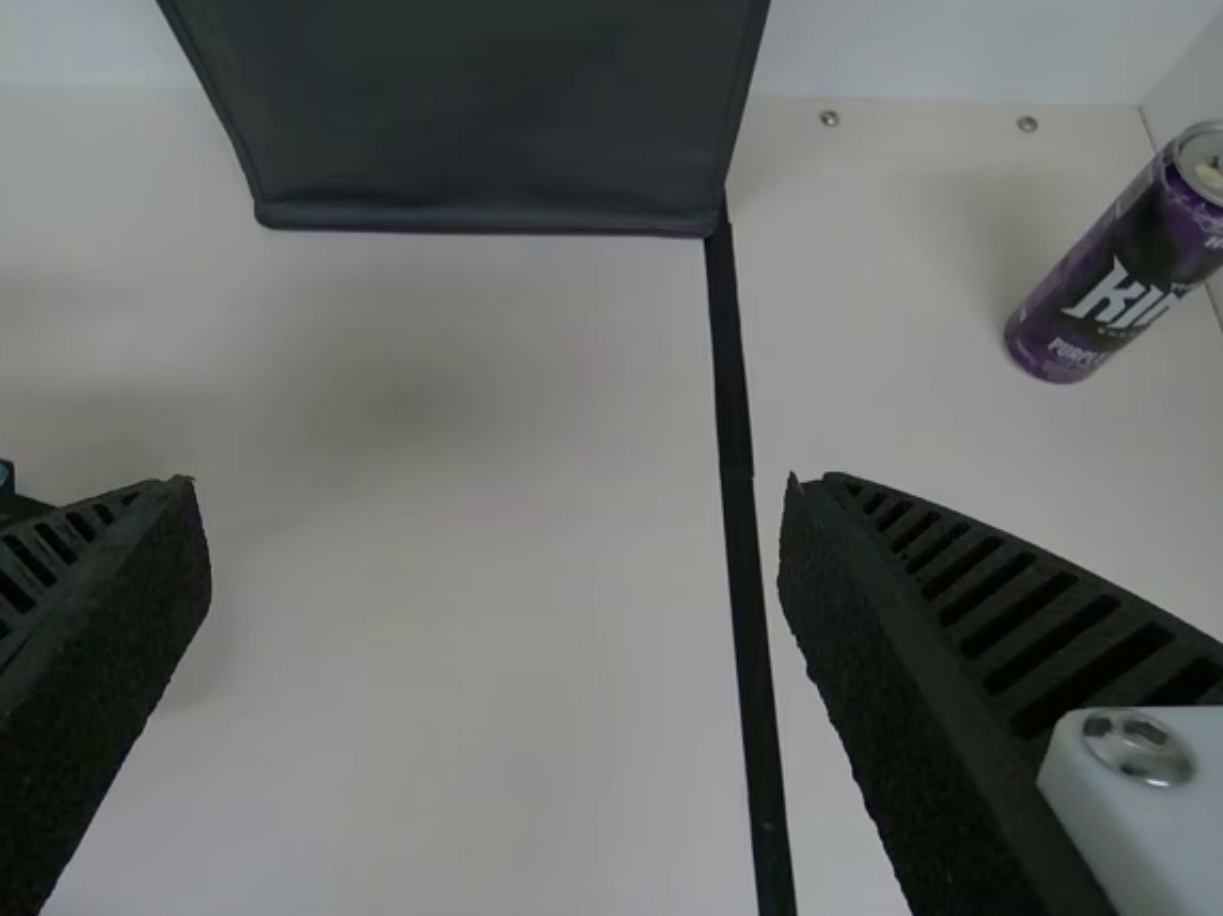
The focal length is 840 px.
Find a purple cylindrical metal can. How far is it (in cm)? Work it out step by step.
Position in the image: (1130, 267)
Endpoints: (1099, 217), (1181, 298)
Size in the image = sqrt((1181 - 1099)**2 + (298 - 217)**2) = 115 px
True size ~ 5.6 cm
Distance from the camera = focal length * true size / size in the image = 840 * 5.6 / 115 = 40.9 cm
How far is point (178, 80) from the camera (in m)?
0.585
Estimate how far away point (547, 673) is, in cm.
42.3
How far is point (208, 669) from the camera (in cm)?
42.0
